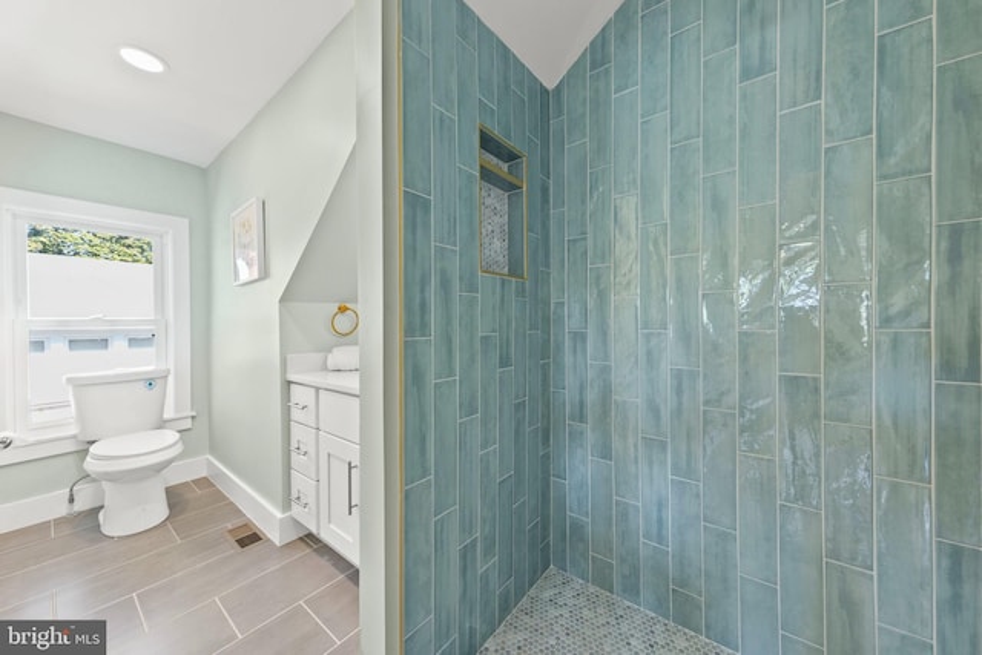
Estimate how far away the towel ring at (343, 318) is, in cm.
230.1
